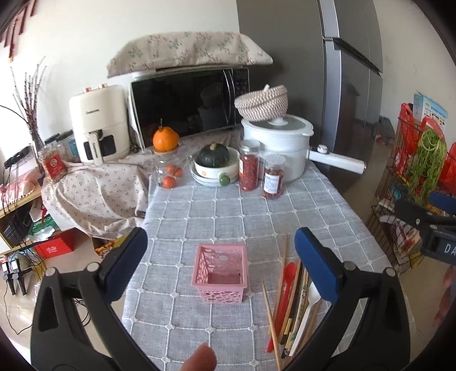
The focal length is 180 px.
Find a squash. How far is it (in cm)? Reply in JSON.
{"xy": [214, 155], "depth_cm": 53.2}
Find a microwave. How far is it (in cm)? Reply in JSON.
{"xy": [193, 99], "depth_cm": 56.8}
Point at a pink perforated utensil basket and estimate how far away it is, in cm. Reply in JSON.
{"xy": [219, 277], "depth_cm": 30.3}
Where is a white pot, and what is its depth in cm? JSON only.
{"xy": [285, 135], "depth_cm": 43.7}
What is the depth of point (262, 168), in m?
0.519
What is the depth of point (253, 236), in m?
0.387
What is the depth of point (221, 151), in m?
0.541
